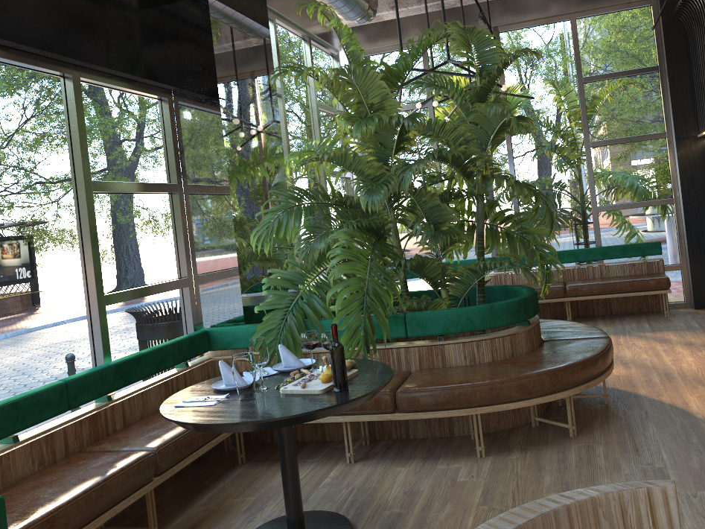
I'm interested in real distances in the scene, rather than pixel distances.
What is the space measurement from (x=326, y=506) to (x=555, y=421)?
1.59m

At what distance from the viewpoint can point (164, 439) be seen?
3.65 m

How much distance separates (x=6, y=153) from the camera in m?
3.62

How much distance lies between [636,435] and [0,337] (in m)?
3.61

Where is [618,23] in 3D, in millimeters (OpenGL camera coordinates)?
(3280, 2975, -7764)

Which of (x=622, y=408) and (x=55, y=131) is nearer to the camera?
(x=55, y=131)

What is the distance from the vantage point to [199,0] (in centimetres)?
486

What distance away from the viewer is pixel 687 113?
24.3ft

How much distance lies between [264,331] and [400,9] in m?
4.86

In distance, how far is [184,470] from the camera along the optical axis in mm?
4565

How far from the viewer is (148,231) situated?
472 centimetres

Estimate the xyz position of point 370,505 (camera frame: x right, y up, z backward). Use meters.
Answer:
(0.10, -1.27, -3.60)

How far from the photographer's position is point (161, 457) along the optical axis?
3560mm

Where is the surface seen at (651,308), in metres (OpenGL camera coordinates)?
(3.63, -0.54, -7.82)

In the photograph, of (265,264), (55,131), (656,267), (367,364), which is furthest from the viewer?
(656,267)

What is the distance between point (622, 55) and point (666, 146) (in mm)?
1250

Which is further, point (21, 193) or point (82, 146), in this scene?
point (82, 146)

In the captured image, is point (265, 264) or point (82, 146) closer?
point (82, 146)

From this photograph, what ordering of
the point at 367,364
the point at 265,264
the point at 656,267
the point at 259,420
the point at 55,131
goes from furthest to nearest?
the point at 656,267
the point at 265,264
the point at 55,131
the point at 367,364
the point at 259,420

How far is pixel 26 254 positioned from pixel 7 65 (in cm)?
102

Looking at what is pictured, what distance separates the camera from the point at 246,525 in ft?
11.8

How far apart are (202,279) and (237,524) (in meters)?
1.98

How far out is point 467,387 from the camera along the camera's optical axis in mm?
3932
